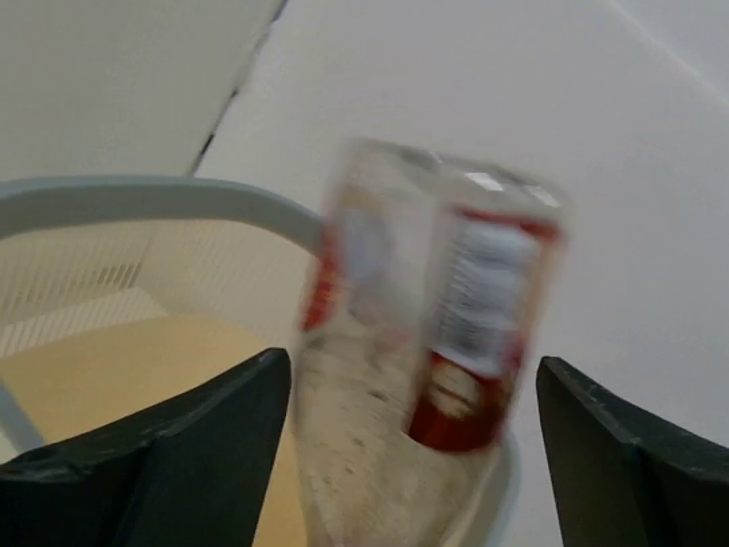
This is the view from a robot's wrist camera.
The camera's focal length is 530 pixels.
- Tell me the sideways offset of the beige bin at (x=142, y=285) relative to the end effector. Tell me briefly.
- Something like 17.5 centimeters left.
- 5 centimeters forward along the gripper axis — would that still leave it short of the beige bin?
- yep
